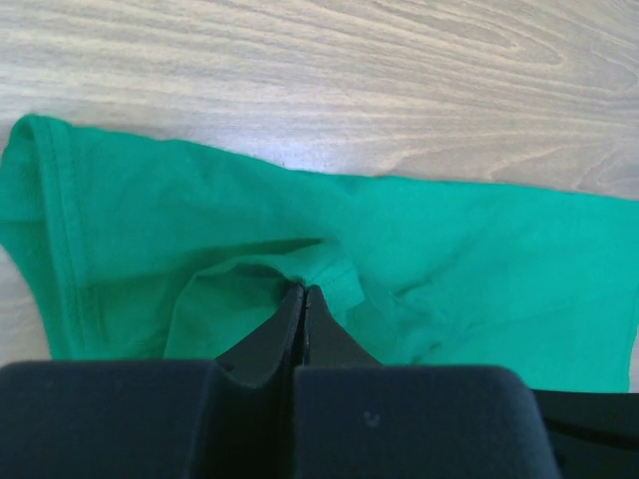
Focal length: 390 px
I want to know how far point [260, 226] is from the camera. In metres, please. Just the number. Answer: 0.196
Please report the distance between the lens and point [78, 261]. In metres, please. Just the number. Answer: 0.156
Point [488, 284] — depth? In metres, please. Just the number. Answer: 0.300
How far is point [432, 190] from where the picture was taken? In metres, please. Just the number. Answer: 0.253
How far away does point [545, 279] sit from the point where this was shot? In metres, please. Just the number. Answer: 0.343
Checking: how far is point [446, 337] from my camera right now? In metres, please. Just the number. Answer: 0.278
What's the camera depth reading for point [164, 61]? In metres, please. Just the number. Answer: 0.165
